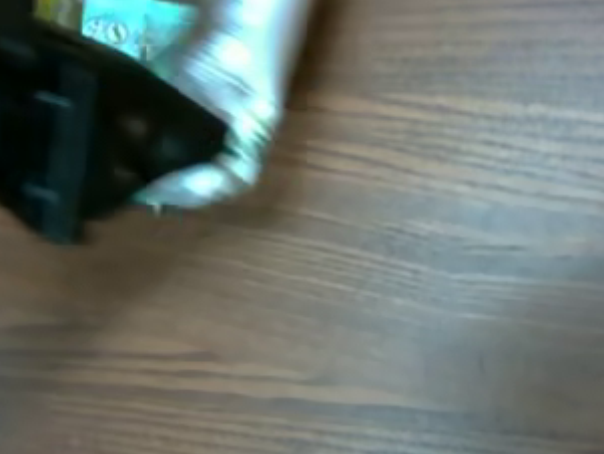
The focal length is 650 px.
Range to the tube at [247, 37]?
~33 cm
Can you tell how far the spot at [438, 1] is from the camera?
~36 cm
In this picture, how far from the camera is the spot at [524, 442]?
~33 cm
